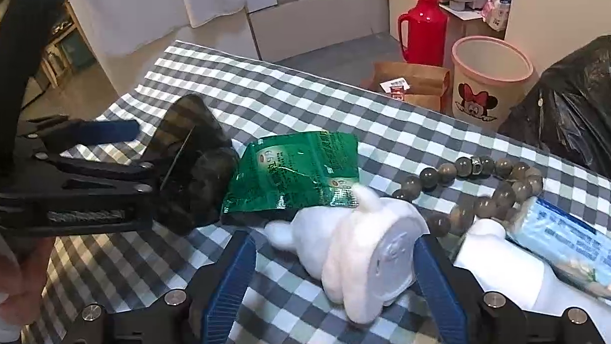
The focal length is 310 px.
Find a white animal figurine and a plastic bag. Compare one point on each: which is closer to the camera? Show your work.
White animal figurine: pixel (358, 251), depth: about 10.5 cm
Plastic bag: pixel (497, 8), depth: about 72.5 cm
Comparison: 10.5 < 72.5
Closer to the camera: white animal figurine
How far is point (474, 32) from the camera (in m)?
0.83
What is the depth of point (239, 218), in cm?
16.5
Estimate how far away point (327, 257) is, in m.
0.12
